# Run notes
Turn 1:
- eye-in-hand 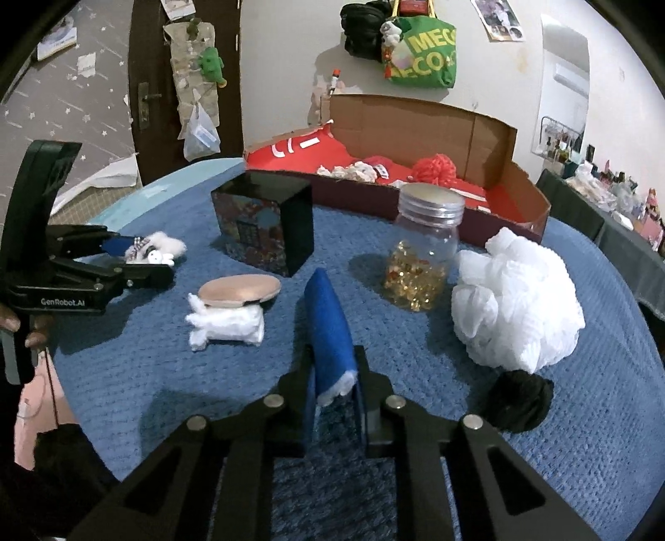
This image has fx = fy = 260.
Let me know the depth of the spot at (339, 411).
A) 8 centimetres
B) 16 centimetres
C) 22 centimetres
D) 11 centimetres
D
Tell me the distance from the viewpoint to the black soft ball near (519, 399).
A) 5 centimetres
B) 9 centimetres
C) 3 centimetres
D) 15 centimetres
B
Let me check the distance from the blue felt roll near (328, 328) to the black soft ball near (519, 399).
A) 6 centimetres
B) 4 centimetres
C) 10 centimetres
C
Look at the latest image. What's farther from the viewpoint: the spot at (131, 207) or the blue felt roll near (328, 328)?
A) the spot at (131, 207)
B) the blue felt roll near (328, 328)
A
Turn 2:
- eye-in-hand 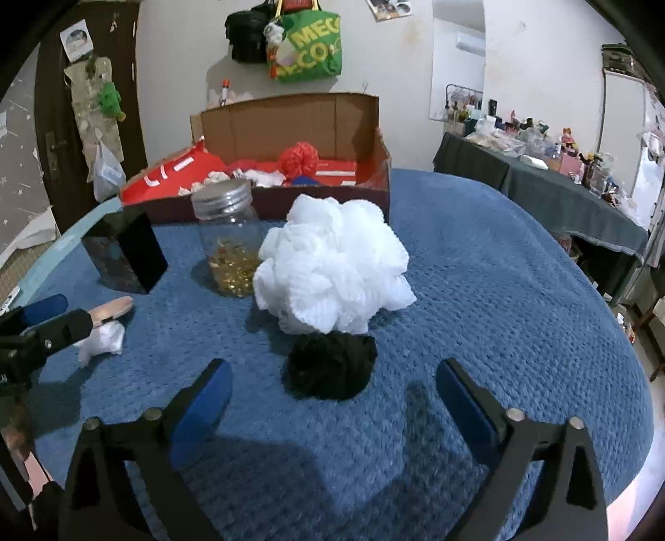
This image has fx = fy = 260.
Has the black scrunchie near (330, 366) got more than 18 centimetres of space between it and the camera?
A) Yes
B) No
B
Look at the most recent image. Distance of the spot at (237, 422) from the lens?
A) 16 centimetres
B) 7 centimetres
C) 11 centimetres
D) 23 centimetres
C
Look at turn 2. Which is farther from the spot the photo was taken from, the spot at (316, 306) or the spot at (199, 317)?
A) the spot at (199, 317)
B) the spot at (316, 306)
A
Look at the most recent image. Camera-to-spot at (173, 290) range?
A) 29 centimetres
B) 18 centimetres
B
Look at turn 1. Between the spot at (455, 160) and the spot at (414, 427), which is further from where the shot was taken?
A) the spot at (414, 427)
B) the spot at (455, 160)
B
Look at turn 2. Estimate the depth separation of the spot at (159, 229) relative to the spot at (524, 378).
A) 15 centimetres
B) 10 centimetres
A
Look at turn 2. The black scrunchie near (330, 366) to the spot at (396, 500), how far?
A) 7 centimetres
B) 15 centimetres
A
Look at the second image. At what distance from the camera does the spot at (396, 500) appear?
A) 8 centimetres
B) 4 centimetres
A
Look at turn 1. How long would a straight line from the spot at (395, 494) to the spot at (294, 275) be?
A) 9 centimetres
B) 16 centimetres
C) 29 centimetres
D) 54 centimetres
B
